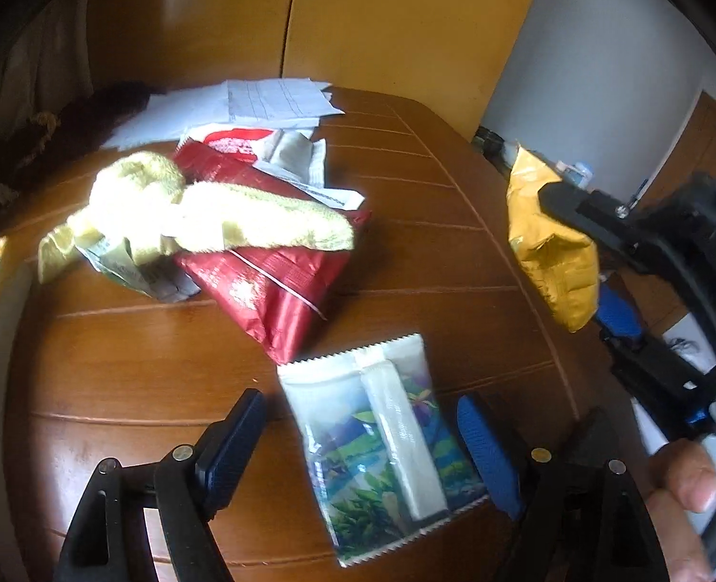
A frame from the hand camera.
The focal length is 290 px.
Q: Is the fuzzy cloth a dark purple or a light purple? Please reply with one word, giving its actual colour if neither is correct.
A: Yellow
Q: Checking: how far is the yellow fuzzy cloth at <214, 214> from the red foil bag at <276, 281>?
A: approx 4.0 cm
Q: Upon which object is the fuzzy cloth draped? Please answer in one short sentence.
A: The fuzzy cloth is draped over a shiny red packet.
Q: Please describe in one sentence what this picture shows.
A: The picture shows a brown wooden surface holding a pale yellow fuzzy cloth, a shiny red packet, a packet with a printed landscape design, and some white papers, with black and blue gripper jaws in the foreground and a yellow packet held at the right.
